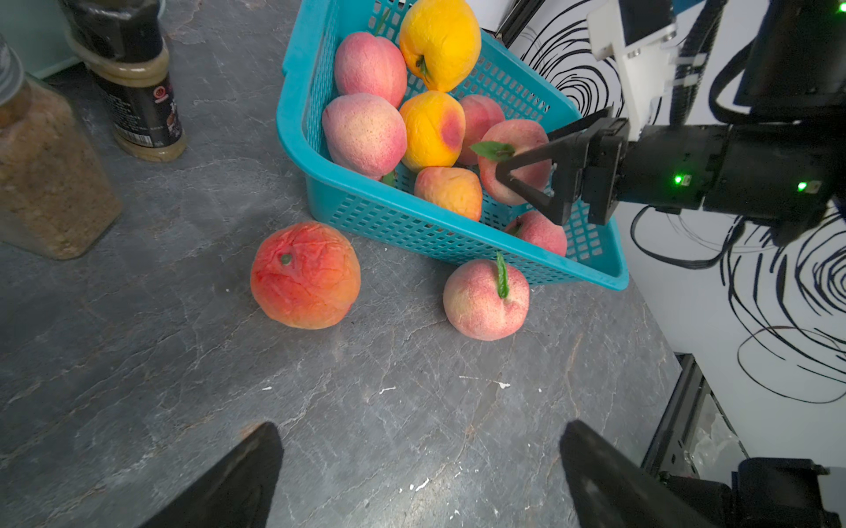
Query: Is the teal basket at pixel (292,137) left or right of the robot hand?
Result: The answer is left.
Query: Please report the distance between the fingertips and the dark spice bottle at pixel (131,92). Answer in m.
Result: I estimate 0.231 meters.
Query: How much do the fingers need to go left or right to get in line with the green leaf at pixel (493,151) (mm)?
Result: From here, 71 millimeters right.
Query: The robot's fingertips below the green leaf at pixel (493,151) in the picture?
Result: Yes.
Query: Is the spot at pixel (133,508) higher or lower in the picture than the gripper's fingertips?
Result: In the picture, the spot at pixel (133,508) appears lower than the gripper's fingertips.
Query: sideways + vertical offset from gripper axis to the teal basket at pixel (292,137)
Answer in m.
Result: Shift 0.070 meters left and 0.074 meters up.
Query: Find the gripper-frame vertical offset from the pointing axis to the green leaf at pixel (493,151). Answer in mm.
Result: Go 52 millimeters up.
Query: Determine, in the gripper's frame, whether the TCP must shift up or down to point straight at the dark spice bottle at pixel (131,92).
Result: Go up.
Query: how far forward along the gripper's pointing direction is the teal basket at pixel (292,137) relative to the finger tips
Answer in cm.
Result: Roughly 11.3 centimeters ahead of the tips.
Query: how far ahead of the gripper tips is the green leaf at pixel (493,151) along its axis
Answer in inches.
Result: 9.6 inches ahead.
